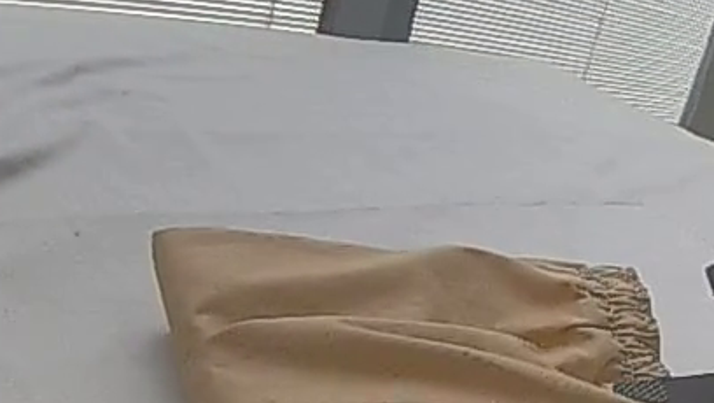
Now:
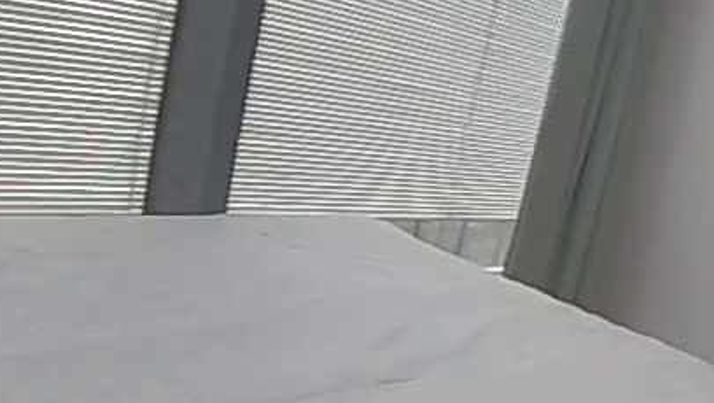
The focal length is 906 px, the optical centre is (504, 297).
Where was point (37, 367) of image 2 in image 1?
[245, 144]
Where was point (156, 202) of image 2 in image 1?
[341, 40]
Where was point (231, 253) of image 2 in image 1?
[429, 76]
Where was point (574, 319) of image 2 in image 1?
out of view
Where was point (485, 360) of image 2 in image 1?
[704, 201]
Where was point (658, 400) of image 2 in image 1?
out of view
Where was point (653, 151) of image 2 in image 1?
out of view
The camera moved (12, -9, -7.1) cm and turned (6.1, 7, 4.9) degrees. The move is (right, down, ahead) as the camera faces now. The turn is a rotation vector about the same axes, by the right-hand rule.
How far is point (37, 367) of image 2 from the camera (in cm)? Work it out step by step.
In image 1: (245, 144)
Lens distortion: too large to triangulate
Depth ~ 77.1 cm
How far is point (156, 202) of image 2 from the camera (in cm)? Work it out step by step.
In image 1: (341, 40)
Lens distortion: too large to triangulate
Depth ~ 156.9 cm
